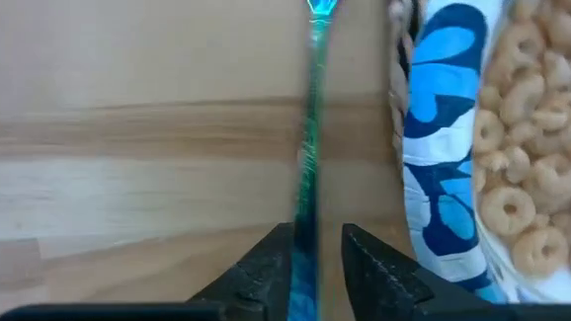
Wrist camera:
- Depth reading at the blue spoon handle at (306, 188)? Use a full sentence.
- The blue spoon handle at (306, 188) has a depth from the camera of 116 mm.
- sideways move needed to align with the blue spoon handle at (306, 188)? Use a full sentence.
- Laterally, the blue spoon handle at (306, 188) lies away from the gripper tips by 4 mm to the left.
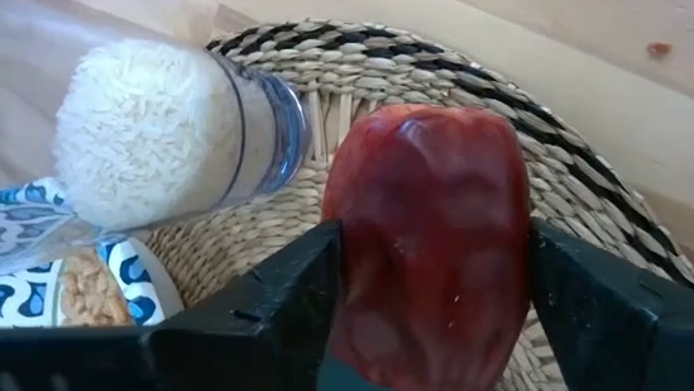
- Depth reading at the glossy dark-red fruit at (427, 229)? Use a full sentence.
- The glossy dark-red fruit at (427, 229) has a depth from the camera of 92 mm.
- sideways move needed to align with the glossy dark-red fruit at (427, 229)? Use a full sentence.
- Laterally, the glossy dark-red fruit at (427, 229) lies away from the gripper tips by 5 mm to the left.
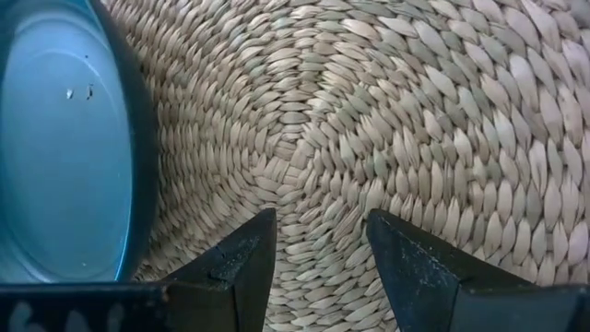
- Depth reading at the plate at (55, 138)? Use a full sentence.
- The plate at (55, 138) has a depth from the camera of 182 mm.
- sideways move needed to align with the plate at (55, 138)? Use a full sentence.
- Laterally, the plate at (55, 138) lies away from the gripper tips by 159 mm to the left.
